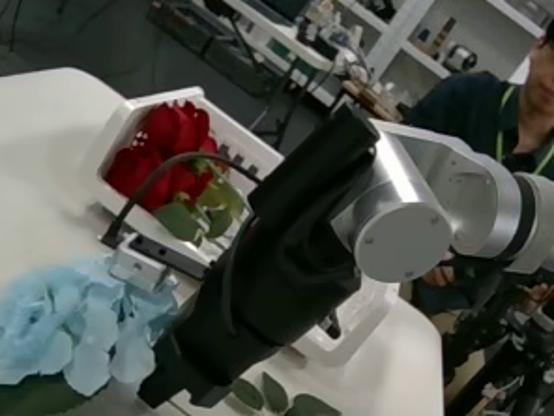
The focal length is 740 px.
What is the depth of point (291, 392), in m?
0.76
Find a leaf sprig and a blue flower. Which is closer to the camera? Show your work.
Leaf sprig: at (274, 413), depth ≈ 70.8 cm
Blue flower: at (87, 325), depth ≈ 52.8 cm
Depths: 52.8 < 70.8
Closer to the camera: blue flower
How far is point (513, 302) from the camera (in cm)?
117.6
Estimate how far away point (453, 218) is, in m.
0.52
